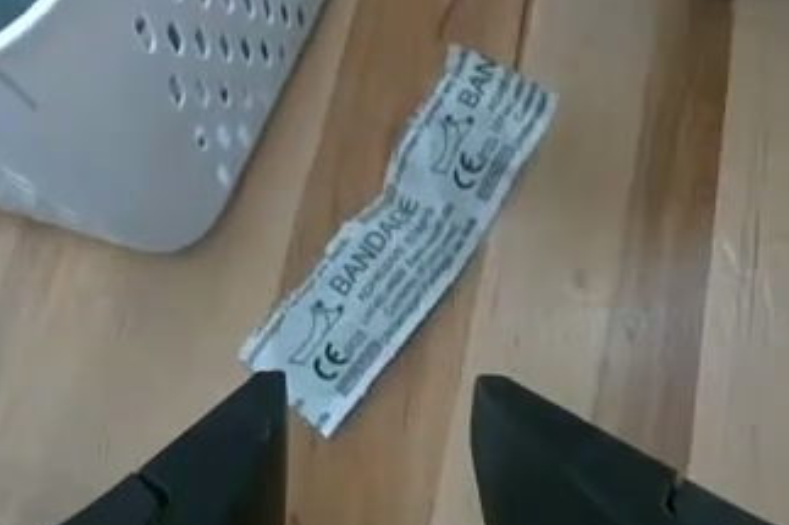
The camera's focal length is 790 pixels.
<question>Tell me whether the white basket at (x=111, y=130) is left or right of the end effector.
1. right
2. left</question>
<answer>2</answer>
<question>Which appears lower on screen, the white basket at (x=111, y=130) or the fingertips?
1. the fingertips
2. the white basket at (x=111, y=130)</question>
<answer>1</answer>
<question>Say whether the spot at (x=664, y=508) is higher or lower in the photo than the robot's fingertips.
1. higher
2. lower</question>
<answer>2</answer>
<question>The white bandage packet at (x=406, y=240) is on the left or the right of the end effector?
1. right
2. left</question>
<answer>1</answer>
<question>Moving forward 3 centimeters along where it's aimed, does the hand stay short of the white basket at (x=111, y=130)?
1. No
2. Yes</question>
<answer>2</answer>
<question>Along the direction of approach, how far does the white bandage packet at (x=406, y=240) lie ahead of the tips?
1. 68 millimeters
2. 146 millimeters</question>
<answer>1</answer>
